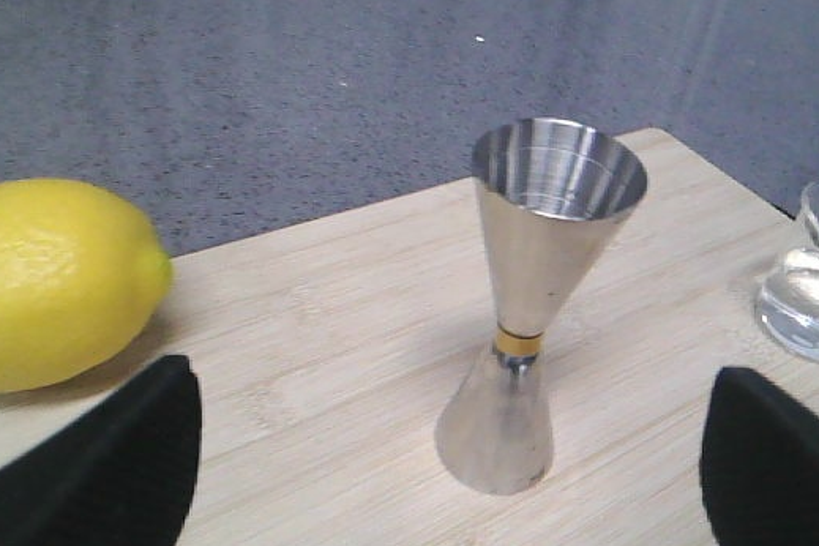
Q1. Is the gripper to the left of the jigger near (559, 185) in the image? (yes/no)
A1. Yes

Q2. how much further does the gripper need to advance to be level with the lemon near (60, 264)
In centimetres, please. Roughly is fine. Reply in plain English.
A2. The approach-axis offset between the TCP and the lemon near (60, 264) is 11 cm.

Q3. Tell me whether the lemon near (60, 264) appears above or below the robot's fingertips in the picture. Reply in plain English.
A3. In the picture, the lemon near (60, 264) is above the robot's fingertips.

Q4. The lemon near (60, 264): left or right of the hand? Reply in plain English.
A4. In the photo, the lemon near (60, 264) is found to the left of the gripper.

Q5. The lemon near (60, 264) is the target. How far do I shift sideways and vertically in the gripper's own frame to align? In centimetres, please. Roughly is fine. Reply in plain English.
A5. To line the gripper up with the lemon near (60, 264) in its own frame, it should move 12 cm to the left and 3 cm down.

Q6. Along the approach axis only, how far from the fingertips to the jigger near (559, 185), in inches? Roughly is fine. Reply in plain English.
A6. The gripper's remaining advance to be level with the jigger near (559, 185) is 4 in.

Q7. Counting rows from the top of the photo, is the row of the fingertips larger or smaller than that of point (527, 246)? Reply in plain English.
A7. The row number is larger for the fingertips.

